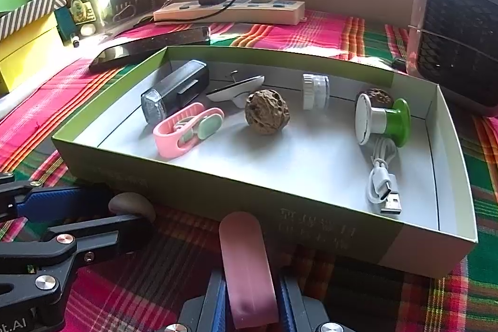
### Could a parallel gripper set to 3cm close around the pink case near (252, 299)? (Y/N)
Y.

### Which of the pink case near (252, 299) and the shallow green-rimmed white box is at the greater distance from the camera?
The shallow green-rimmed white box.

